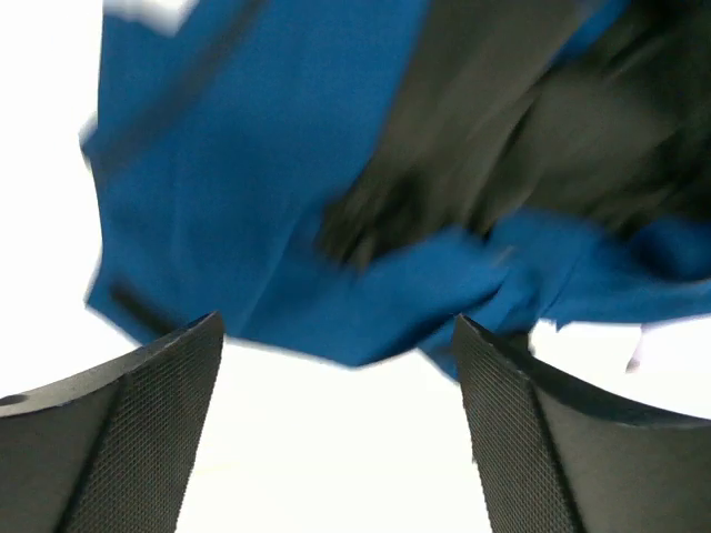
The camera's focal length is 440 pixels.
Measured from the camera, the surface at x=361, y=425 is 43.6 cm away.
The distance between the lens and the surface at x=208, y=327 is 13.2 cm.
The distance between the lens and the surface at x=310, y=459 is 41.6 cm.
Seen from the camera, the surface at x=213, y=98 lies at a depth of 24.9 cm.
